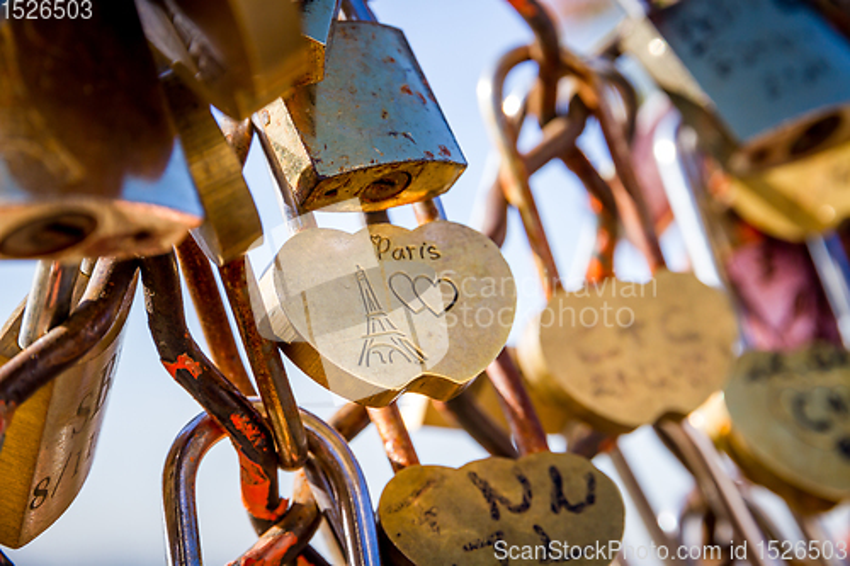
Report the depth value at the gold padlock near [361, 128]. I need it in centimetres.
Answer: 18.8 cm
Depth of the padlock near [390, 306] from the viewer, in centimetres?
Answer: 18.8 cm
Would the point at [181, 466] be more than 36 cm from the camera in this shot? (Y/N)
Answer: N
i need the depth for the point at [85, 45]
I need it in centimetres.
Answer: 14.9 cm
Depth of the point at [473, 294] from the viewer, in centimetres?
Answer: 19.7 cm
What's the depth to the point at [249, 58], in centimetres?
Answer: 14.8 cm
